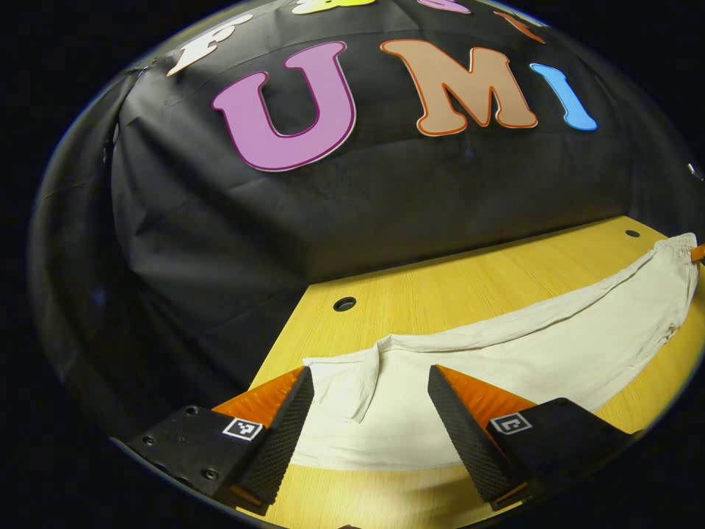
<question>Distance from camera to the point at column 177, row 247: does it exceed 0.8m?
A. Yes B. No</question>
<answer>B. No</answer>
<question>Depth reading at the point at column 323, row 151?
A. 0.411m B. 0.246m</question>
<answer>A. 0.411m</answer>
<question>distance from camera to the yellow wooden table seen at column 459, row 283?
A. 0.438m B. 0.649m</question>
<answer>A. 0.438m</answer>
